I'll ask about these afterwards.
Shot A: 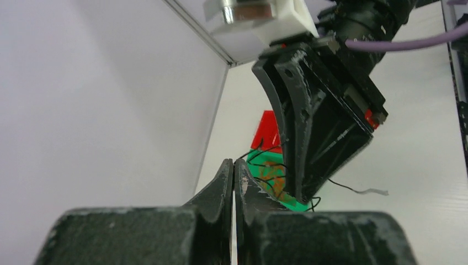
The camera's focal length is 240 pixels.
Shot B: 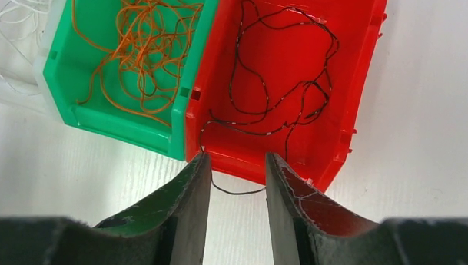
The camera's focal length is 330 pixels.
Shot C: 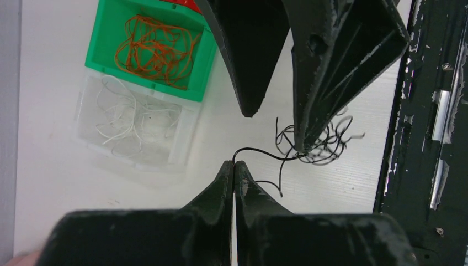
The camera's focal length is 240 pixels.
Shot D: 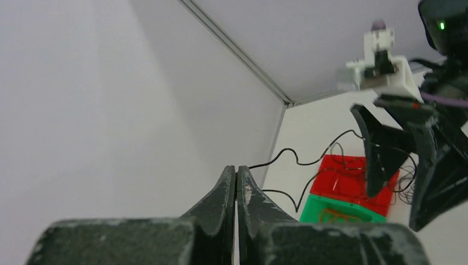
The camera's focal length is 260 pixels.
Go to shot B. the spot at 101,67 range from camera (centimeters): 31.6
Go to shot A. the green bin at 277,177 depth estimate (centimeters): 64.0
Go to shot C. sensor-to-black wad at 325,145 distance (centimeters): 36.7
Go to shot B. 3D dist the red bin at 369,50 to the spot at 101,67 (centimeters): 23.8
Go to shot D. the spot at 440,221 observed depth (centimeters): 50.8
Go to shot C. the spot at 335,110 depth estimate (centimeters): 13.8
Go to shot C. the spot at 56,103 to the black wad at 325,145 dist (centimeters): 52.1
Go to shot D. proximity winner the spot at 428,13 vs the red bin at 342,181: spot at 428,13
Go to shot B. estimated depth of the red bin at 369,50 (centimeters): 23.7
